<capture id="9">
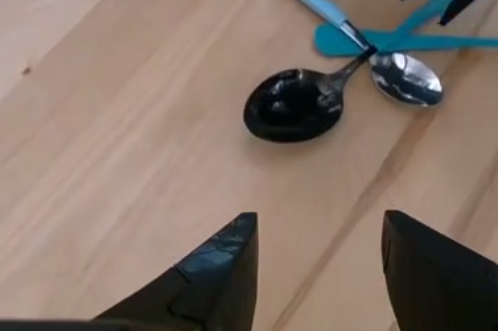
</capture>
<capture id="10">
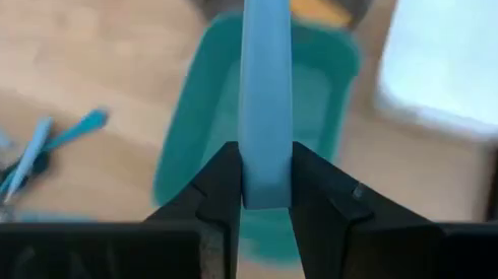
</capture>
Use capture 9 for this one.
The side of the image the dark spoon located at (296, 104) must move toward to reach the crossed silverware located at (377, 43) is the right.
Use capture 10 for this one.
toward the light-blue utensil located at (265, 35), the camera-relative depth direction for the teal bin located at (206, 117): closer
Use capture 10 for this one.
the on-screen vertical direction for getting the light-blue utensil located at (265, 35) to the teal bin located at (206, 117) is down
